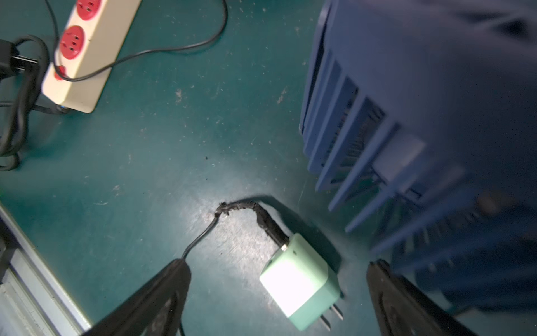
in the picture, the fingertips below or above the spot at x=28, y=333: above
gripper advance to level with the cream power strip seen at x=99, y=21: 7.4in
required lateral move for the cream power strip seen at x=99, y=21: left
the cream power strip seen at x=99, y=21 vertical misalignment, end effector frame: up 5.0in
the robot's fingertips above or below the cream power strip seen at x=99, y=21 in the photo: below
